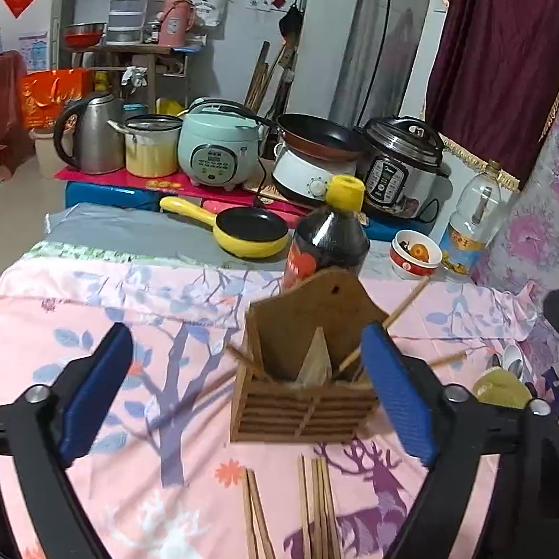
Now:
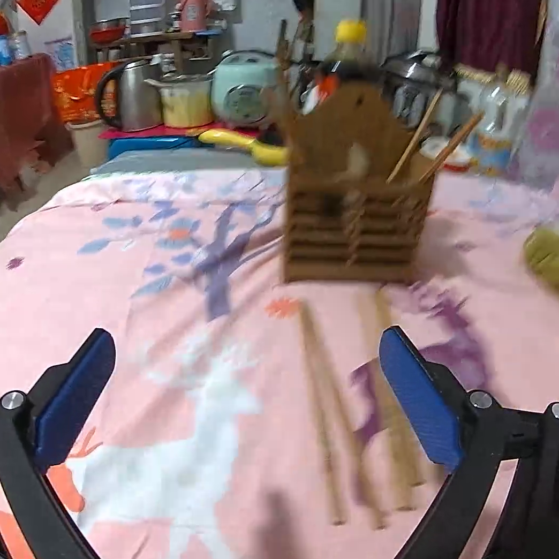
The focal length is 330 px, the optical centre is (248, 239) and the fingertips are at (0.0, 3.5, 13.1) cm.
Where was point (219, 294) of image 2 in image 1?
[173, 457]
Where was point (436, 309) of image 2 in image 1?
[372, 471]
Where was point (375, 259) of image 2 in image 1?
[320, 431]
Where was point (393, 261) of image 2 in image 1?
[338, 432]
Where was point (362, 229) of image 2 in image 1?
[312, 416]
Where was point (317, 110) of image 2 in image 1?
[289, 291]
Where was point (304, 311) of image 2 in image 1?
[249, 477]
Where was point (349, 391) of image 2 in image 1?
[282, 553]
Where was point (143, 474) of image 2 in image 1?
out of view
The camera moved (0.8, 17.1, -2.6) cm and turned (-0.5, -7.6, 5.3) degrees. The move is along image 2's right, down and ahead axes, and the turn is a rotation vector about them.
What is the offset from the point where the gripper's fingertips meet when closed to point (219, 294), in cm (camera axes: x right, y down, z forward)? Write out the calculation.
Match in image 1: (173, 457)
Lens distortion: too large to triangulate
Depth by eye ≈ 31.0 cm
Right of the camera ≈ -2.8 cm
Down from the camera ≈ 5.3 cm
From the fingertips = (right, down, depth) - fingertips = (-2.8, 5.3, 31.0) - (0.0, 3.5, 13.1) = (-2.8, 1.8, 17.9) cm
Between the fingers? no
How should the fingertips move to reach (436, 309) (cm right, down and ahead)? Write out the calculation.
Match in image 1: (372, 471)
Lens distortion: too large to triangulate
Depth by eye ≈ 28.8 cm
Right of the camera ≈ 18.9 cm
Down from the camera ≈ 7.1 cm
From the fingertips = (right, down, depth) - fingertips = (18.9, 7.1, 28.8) - (0.0, 3.5, 13.1) = (18.9, 3.6, 15.7) cm
Between the fingers? no
